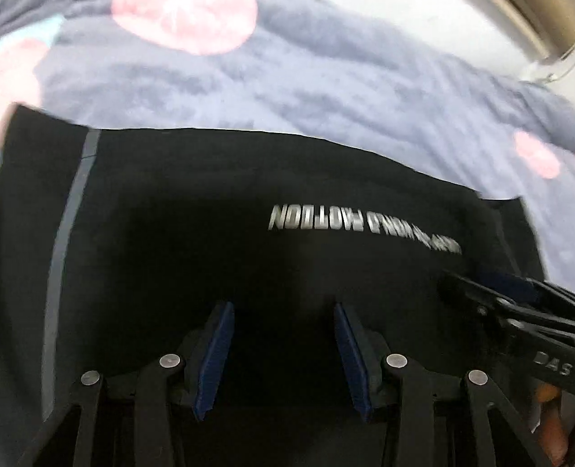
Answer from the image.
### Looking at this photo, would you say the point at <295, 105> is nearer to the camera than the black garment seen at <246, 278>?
No

